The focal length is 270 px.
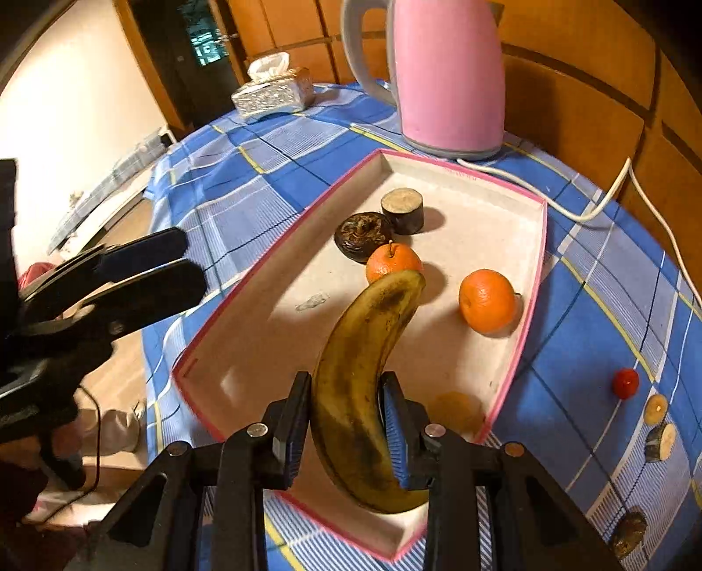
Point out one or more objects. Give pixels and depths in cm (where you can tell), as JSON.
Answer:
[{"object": "worktop", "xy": [570, 334], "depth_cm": 15.7}, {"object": "banana", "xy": [363, 386], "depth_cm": 10.4}, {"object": "red fruit", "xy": [625, 383]}]

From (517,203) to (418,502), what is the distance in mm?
252

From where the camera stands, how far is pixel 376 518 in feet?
0.401

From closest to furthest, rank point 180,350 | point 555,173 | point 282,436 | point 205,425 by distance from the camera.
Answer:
point 282,436, point 205,425, point 180,350, point 555,173

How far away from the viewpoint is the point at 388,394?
100 mm

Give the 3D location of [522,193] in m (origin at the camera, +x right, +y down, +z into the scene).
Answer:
(0.166, -0.106, 0.197)

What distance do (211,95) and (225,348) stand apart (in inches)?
117.68

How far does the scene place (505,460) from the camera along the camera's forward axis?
0.061 m

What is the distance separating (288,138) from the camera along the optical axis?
0.402m

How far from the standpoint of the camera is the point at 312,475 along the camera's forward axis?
143 millimetres

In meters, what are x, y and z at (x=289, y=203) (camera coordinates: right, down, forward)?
(-0.062, -0.117, 0.287)

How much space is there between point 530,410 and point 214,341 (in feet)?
0.762

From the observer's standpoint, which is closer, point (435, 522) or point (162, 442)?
point (435, 522)

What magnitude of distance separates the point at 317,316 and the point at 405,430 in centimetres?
13.1

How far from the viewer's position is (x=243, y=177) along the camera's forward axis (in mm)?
352

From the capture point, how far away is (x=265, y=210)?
290mm

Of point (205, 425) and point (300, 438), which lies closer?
point (300, 438)

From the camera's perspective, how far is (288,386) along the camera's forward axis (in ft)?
0.576
